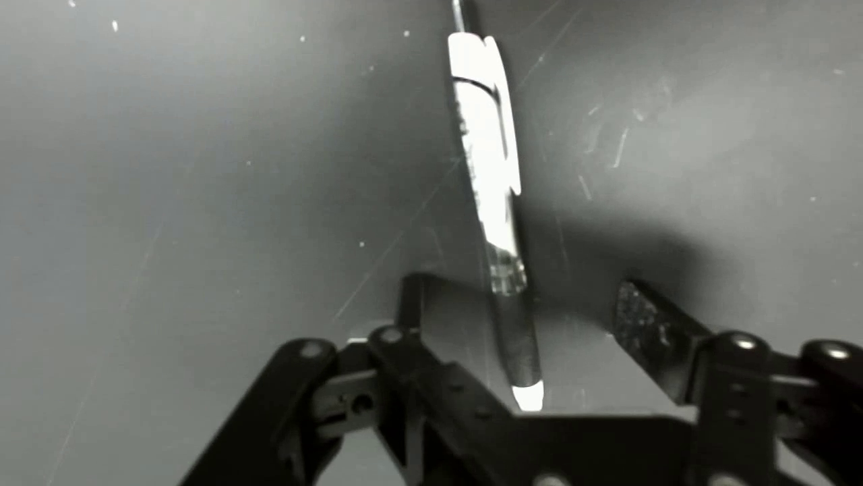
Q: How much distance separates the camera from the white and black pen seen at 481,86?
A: around 13.9 centimeters
